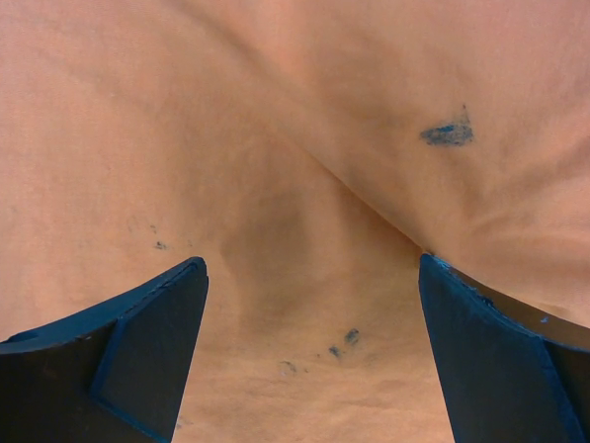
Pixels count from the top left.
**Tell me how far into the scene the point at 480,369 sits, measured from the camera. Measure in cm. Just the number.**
9.3

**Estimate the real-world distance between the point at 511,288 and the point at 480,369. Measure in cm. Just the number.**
6.7

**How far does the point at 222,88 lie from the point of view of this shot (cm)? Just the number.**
15.3

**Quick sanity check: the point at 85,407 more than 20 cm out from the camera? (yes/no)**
No.

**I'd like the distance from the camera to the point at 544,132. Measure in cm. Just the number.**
13.7

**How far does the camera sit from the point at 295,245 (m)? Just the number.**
0.157

